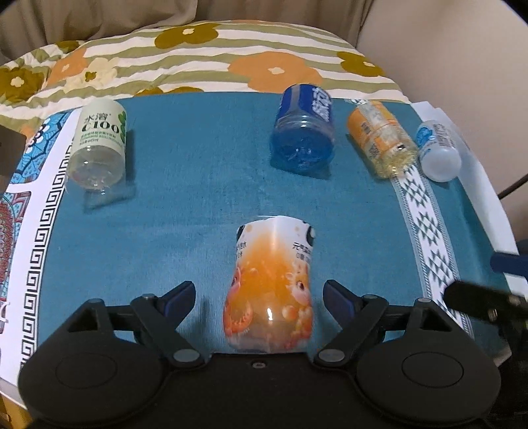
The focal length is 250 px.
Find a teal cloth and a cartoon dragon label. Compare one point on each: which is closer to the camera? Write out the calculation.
Teal cloth: pixel (198, 166), depth ≈ 24.6 cm
Cartoon dragon label: pixel (268, 314), depth ≈ 13.0 cm
Comparison: 13.0 < 24.6
Answer: cartoon dragon label
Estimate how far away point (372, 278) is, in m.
0.211
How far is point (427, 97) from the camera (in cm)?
71.2
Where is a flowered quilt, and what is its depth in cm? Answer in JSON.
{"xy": [226, 55], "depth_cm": 67.7}
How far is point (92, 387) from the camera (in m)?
0.040
